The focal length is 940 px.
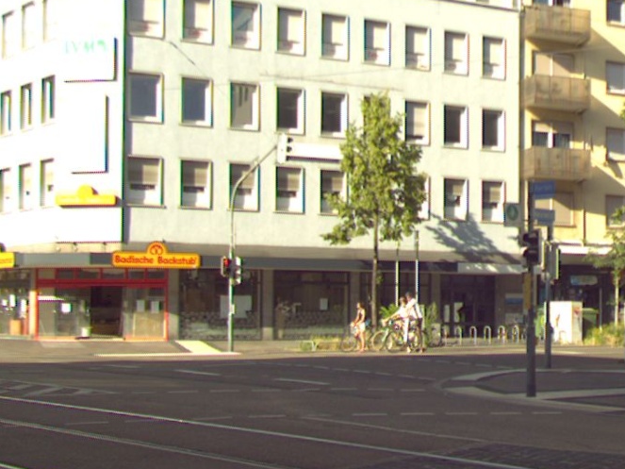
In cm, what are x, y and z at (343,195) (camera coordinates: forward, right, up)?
(3833, 134, 151)

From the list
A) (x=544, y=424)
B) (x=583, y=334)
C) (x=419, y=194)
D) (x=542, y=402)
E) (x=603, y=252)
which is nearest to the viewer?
(x=544, y=424)

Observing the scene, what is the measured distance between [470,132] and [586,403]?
26.3m

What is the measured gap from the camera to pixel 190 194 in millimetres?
36889

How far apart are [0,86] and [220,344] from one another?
1425 cm

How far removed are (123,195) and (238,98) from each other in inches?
273

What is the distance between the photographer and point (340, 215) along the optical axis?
3516cm

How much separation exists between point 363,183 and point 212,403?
71.0 feet

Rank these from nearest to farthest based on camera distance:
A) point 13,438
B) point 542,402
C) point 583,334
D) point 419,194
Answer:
point 13,438
point 542,402
point 419,194
point 583,334

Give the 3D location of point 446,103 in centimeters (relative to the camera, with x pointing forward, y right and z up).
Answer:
(3972, 573, 540)

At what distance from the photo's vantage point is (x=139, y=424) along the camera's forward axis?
38.4 ft

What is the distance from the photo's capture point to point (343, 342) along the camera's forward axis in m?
31.1

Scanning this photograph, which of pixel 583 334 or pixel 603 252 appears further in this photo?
pixel 603 252

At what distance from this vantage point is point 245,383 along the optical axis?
18.4m

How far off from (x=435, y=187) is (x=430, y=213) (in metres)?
1.12

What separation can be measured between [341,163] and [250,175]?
367 centimetres

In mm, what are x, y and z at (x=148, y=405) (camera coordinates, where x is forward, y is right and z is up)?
(14035, -2328, -2410)

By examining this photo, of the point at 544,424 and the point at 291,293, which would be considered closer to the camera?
the point at 544,424

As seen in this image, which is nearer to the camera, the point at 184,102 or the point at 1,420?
the point at 1,420

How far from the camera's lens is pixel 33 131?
125 feet

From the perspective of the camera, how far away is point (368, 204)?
33.8 m

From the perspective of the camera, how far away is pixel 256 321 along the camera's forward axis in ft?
121

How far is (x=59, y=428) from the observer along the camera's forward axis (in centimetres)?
1127
